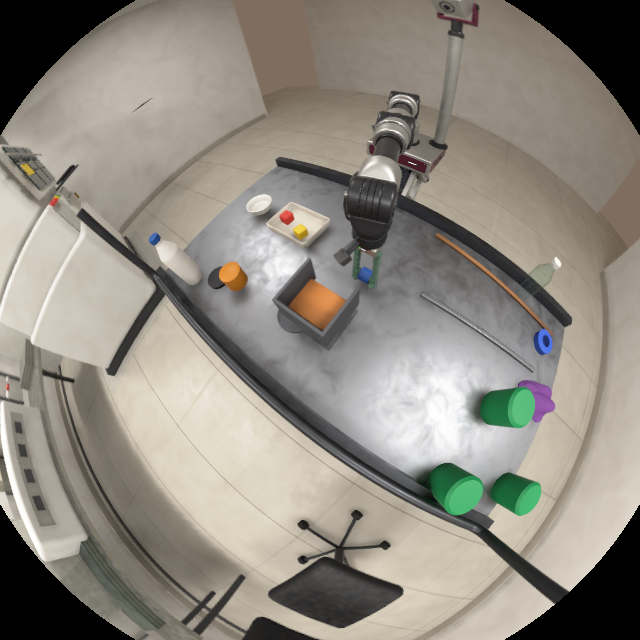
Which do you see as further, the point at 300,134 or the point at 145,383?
the point at 300,134

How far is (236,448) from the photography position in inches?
49.42

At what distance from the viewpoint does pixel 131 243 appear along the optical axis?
2.142m

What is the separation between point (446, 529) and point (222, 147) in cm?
546.6

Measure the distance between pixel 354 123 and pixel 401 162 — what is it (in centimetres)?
307.4

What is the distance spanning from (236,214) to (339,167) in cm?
190.0

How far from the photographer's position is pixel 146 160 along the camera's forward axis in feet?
6.733

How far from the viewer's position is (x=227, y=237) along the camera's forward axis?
0.736 metres

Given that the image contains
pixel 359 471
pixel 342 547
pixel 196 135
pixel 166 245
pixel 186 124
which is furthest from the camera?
pixel 196 135

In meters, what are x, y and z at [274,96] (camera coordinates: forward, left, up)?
(3.906, 1.283, 6.301)

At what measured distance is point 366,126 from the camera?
8.086ft

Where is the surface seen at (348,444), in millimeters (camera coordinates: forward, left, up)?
(434, -63, -274)

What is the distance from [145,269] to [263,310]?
47.3 centimetres

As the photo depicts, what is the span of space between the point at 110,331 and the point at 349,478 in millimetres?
2280

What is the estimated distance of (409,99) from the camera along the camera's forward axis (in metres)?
0.446

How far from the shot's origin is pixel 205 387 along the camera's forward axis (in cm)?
142.4

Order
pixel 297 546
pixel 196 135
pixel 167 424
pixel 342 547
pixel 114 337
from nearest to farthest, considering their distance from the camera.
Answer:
pixel 342 547 < pixel 297 546 < pixel 167 424 < pixel 114 337 < pixel 196 135

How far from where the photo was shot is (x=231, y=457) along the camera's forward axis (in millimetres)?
1235

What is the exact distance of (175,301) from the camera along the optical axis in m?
0.592

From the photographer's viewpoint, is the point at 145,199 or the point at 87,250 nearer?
the point at 87,250

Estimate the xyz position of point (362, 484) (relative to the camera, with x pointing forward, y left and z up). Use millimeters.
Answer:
(1096, -262, -1016)

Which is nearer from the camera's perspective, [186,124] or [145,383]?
[145,383]

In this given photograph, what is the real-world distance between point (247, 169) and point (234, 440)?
9.699ft
